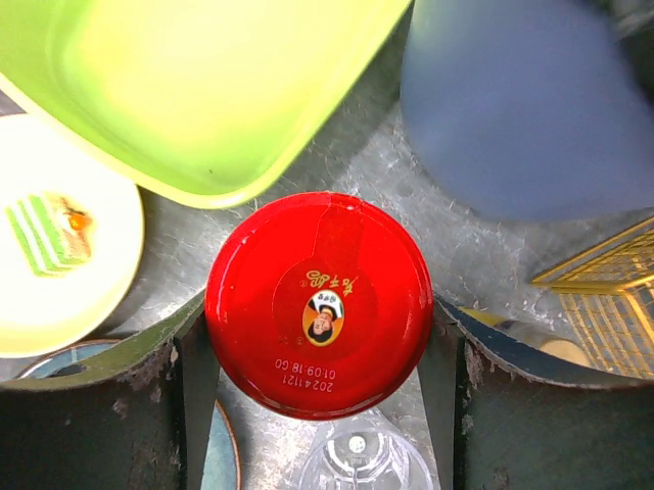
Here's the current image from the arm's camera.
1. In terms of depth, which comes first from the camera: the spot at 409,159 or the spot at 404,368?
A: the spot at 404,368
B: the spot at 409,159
A
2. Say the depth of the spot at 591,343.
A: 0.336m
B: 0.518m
A
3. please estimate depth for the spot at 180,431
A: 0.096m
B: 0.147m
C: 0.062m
A
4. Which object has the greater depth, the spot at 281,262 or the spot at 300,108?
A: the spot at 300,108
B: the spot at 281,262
A
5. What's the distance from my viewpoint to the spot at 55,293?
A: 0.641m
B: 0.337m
B
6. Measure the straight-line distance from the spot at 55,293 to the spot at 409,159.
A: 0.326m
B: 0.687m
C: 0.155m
A
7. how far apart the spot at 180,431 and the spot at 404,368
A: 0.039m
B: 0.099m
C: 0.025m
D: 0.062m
D
